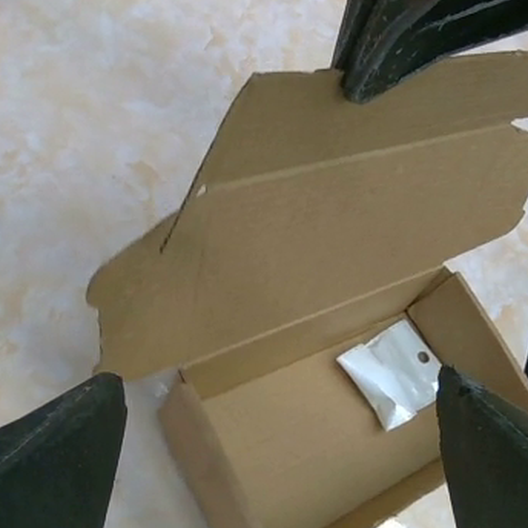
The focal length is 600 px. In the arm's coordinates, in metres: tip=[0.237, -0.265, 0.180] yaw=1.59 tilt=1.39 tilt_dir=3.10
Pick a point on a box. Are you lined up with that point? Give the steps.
Box: pixel (318, 224)
Going straight down, the gripper lands at: (173, 509)
Offset right in the picture ≈ 0.031 m
Offset up in the picture ≈ 0.088 m
Picture right, in the arm's axes = (cos(yaw), sin(yaw)) = (cos(1.59), sin(1.59)) = (-0.019, 1.000)
Picture up, in the arm's axes = (-sin(yaw), cos(yaw)) = (-1.000, -0.019)
Move = offset right × picture right + offset up × picture up = 0.031 × (-0.019, 1.000) + 0.088 × (-1.000, -0.019) = (-0.089, 0.029) m
Target = tip + move = (0.237, -0.265) + (-0.089, 0.029) = (0.148, -0.236) m
Length of the move = √((-0.089)² + 0.029²) = 0.094 m
Lined up (within 0.02 m)? 0.094 ≥ 0.02, so no
